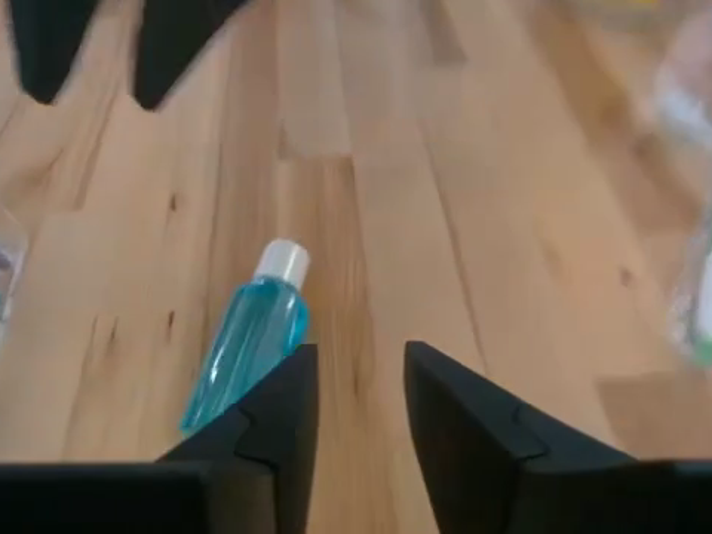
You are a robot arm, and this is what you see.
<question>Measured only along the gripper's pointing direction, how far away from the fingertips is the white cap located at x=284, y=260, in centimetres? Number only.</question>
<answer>10.8</answer>
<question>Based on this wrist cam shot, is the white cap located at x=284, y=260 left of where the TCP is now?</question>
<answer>Yes</answer>
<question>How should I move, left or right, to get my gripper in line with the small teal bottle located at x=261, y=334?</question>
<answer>left</answer>
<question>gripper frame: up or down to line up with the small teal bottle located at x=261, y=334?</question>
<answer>down</answer>
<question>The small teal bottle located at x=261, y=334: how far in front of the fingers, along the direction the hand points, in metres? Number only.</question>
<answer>0.081</answer>
